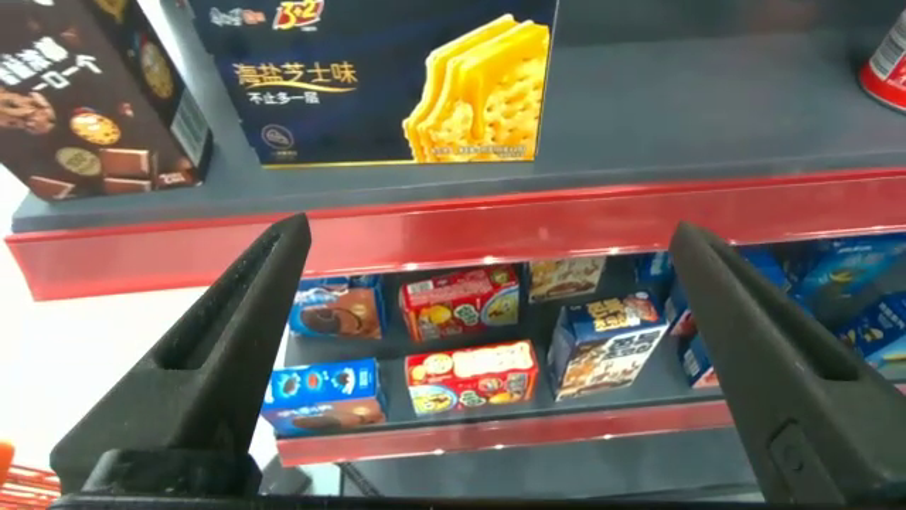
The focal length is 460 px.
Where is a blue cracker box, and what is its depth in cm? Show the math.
Location: (411, 78)
Opposite edges: (225, 82), (544, 82)
Size in the image = 544 - 225 = 319 px
Actual size ~ 15.8 cm
Depth = focal length * actual size / size in the image = 460 * 15.8 / 319 = 22.8 cm
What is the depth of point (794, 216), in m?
0.272
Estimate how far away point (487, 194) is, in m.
0.262
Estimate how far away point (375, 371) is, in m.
0.543
